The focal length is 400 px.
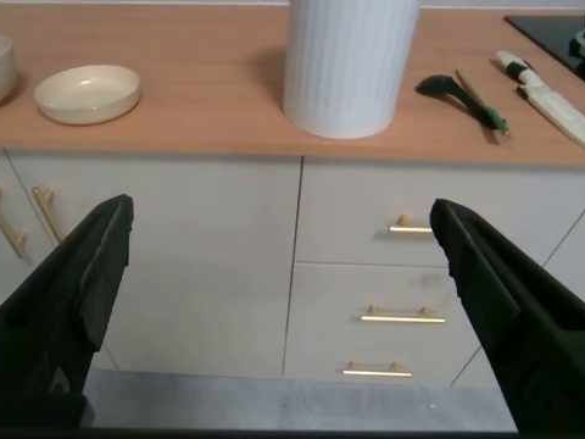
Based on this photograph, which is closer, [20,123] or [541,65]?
[20,123]

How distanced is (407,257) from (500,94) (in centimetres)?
26.3

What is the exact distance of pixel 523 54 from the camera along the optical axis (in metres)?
0.68

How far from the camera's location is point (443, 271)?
0.65 m

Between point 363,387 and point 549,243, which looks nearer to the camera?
point 549,243

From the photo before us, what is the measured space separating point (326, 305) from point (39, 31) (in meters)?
0.73

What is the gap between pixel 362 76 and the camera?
42.4cm

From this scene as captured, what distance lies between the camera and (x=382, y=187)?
20.69 inches

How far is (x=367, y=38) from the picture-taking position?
39.8cm

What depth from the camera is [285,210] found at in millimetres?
548

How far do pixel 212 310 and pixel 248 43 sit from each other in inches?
19.27

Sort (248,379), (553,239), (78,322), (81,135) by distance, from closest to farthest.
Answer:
(78,322) → (81,135) → (553,239) → (248,379)

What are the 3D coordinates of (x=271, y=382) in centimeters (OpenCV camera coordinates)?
(-5.5, 40.6, 98.7)

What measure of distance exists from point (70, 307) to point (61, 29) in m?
0.83

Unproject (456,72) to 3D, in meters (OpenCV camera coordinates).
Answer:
(0.243, -0.219, 0.616)

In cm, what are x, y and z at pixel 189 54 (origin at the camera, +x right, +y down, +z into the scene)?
(-17.5, -27.9, 65.7)

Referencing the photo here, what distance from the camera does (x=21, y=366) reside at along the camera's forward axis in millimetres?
70

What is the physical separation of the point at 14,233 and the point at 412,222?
589 mm

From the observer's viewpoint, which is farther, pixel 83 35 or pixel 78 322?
pixel 83 35

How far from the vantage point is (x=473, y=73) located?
623 mm

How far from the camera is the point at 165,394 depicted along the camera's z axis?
0.95 metres

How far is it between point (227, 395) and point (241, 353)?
20.6 cm

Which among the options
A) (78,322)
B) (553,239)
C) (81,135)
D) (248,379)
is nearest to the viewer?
(78,322)
